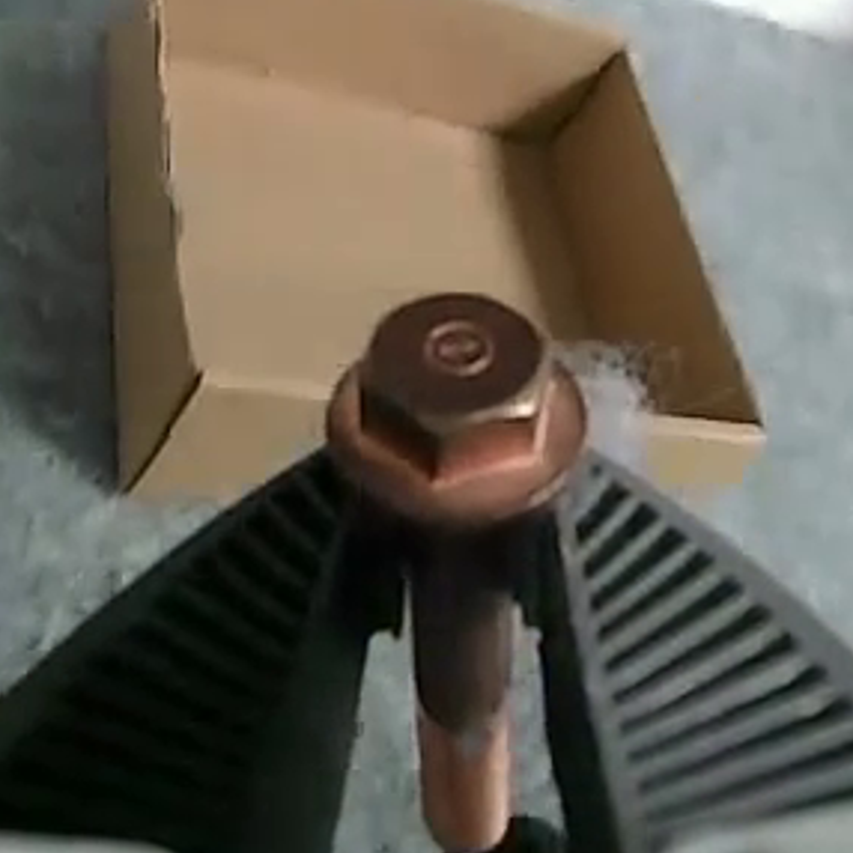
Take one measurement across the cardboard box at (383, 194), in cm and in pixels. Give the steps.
True size ≈ 16.1 cm
Endpoints: (111, 201), (671, 188)
Size in pixels = √((671 - 111)² + (201 - 188)²) = 560 px
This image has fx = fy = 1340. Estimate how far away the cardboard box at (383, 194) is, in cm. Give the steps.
Depth = focal length · true size / size in pixels = 1340 · 16.1 / 560 = 38.5 cm
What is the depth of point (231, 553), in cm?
10.9
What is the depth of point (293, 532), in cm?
11.1
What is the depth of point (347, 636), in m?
0.107
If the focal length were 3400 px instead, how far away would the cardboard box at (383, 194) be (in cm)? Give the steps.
Depth = focal length · true size / size in pixels = 3400 · 16.1 / 560 = 97.8 cm
